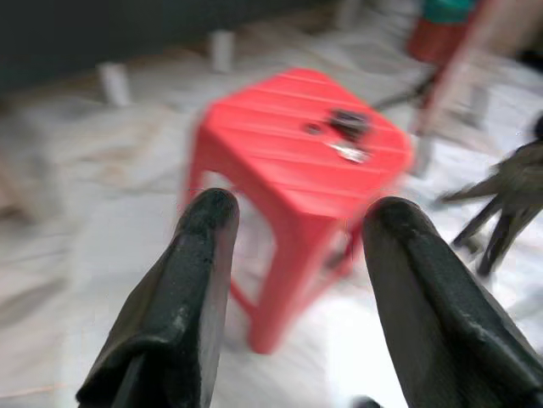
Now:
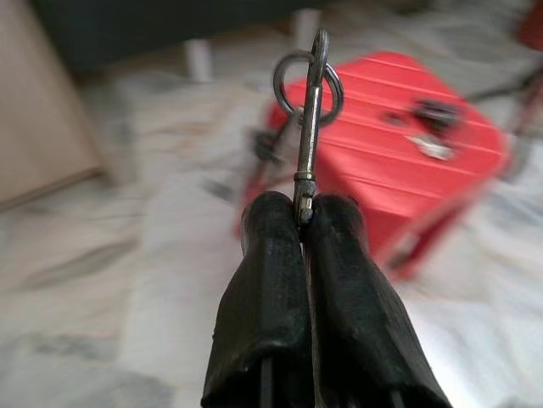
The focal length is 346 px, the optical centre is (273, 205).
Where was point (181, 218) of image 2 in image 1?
[114, 248]
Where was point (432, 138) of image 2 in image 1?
[348, 143]
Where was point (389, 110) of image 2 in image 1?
[307, 122]
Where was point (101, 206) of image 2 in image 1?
[19, 247]
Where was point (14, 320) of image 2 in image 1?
out of view
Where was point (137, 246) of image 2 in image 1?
[65, 286]
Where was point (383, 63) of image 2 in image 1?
[297, 79]
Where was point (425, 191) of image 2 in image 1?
[347, 191]
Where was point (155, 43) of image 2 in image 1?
[66, 70]
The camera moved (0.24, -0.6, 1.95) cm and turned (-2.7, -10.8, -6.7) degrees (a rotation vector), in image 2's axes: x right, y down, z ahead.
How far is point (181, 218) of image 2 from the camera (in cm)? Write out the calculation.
Same point in image 1: (114, 248)
Lens distortion: small
With the camera's turn undone = (114, 248) rotated by (2.7, 10.8, 6.7) degrees = (185, 215)
Parallax in x = 185 - 181 = 4 px, too small to triangulate
Depth by eye ≈ 87.5 cm
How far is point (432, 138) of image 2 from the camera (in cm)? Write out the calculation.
Same point in image 1: (348, 143)
Lens distortion: small
With the camera's turn undone = (348, 143) rotated by (2.7, 10.8, 6.7) degrees = (429, 135)
Parallax in x = 429 - 432 = -3 px, too small to triangulate
Depth by eye ≈ 46.3 cm
